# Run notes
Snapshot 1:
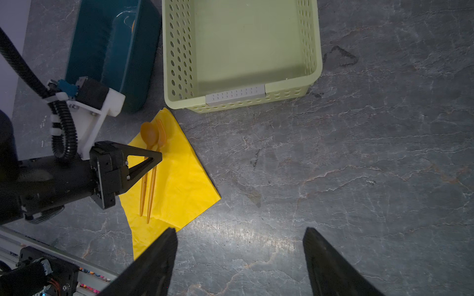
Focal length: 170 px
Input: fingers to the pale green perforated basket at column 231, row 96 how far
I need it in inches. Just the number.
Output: 6.1
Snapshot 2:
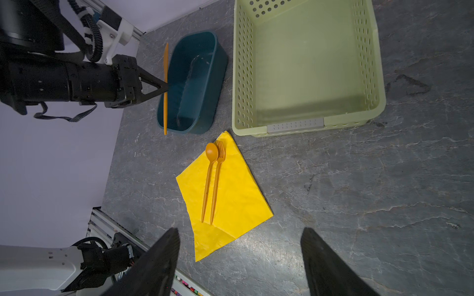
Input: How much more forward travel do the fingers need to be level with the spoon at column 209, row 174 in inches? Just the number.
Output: 10.3
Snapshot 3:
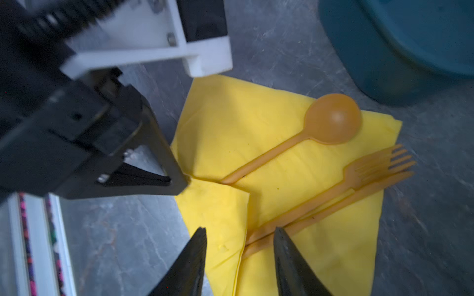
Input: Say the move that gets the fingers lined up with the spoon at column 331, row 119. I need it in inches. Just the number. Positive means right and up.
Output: (+3.2, +1.6)
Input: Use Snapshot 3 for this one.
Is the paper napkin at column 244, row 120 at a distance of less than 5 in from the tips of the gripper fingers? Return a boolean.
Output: true
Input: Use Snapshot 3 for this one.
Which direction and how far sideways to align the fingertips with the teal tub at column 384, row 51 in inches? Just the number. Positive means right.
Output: +3.9
